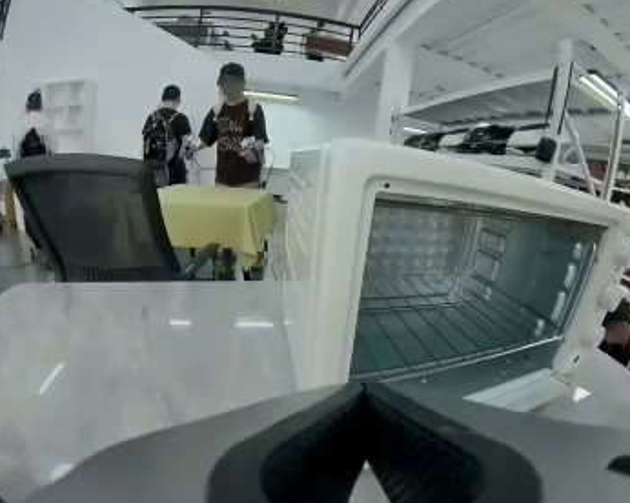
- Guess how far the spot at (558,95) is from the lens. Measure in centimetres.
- 77.9 cm
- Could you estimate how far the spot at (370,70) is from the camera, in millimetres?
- 3299 mm
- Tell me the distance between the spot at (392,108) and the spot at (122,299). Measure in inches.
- 111.0 in
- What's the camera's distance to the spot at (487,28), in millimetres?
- 1883 mm
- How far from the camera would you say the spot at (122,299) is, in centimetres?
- 46.9 cm
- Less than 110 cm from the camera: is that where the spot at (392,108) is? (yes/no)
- no
